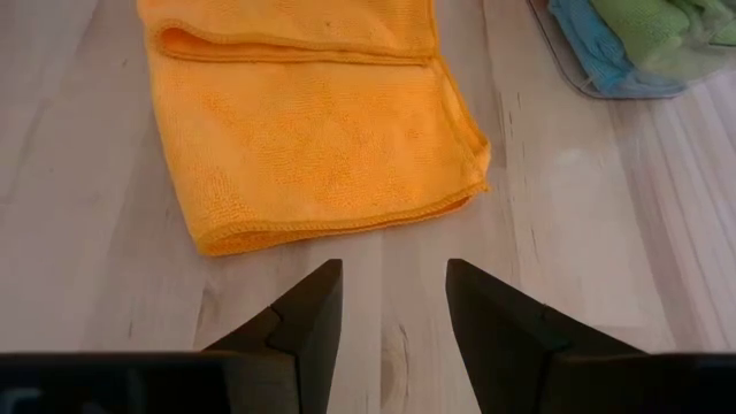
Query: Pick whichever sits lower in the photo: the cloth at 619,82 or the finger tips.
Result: The finger tips
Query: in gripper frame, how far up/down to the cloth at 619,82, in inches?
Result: Up by 1.8in
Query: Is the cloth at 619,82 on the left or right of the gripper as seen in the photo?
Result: Right
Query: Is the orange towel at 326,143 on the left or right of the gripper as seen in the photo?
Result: Left
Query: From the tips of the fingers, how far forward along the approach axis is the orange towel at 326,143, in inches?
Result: About 5.1in
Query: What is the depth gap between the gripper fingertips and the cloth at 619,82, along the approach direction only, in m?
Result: About 0.228m
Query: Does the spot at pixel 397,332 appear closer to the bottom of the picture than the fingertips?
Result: Yes
